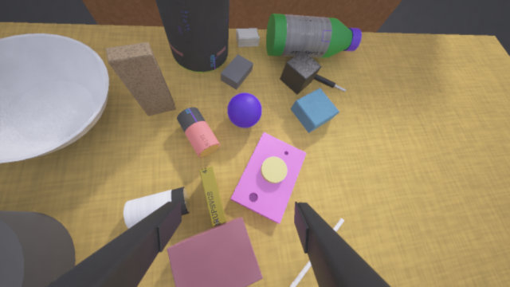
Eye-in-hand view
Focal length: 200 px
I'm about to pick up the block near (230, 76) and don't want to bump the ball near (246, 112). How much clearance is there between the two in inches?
0.9
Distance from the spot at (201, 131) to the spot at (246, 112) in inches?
2.0
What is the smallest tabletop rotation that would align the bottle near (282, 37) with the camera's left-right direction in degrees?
6
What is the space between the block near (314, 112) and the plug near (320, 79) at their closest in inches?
1.1
